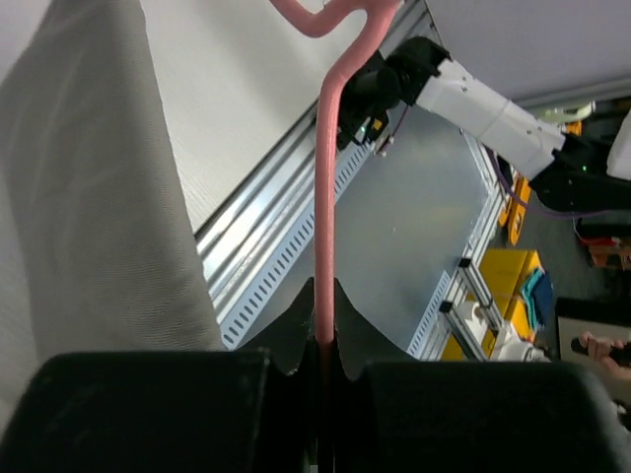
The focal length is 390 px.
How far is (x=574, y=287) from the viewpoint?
413.6 centimetres

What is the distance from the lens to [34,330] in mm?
343

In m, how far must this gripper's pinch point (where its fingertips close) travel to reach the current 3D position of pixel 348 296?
0.497

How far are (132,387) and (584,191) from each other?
1.890 ft

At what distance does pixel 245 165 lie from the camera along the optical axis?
49.5 cm

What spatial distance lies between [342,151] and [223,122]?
21.0cm

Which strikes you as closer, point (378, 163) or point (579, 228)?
point (378, 163)

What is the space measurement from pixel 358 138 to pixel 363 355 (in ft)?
1.954

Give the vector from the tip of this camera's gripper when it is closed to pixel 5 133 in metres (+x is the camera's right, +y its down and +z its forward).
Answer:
(-0.186, -0.080, 0.074)

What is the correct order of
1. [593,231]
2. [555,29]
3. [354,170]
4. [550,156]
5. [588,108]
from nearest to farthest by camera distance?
[550,156], [354,170], [555,29], [588,108], [593,231]

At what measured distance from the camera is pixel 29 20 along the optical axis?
335 millimetres

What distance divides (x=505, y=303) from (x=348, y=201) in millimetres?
2121

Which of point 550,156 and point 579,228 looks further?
point 579,228

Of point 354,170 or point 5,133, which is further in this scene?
point 354,170

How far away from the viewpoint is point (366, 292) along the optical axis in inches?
26.36

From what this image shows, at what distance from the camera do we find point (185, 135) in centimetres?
43.8

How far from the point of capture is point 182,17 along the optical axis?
42.9cm

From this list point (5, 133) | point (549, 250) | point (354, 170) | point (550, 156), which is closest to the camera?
point (5, 133)

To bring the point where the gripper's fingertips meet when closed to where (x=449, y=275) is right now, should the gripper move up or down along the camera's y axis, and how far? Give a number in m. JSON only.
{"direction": "down", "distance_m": 0.067}

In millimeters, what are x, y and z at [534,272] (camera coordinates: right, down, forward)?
(1406, 232, 2508)

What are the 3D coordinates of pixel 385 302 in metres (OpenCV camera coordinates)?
(0.118, 0.119, 0.707)

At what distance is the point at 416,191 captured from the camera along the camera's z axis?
76.6cm

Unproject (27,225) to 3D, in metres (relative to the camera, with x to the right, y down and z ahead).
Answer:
(-0.250, -0.010, 0.324)

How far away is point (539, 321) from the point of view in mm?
2589

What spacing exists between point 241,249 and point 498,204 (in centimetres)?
80.6

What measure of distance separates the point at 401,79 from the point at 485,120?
0.126 metres

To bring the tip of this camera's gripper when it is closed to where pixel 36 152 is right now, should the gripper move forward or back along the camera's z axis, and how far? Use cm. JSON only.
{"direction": "forward", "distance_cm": 6.0}
